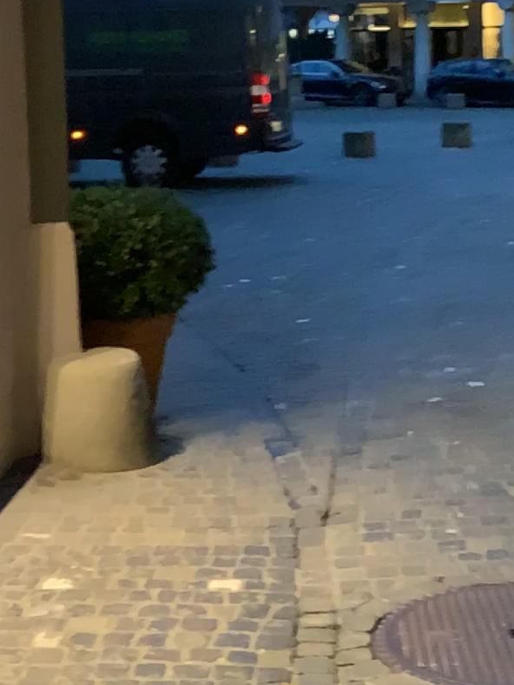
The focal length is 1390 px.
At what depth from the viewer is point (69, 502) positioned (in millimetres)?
4838

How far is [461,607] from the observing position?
383 cm

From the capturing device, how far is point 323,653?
3578 mm

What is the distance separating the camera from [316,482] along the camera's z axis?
5000 mm
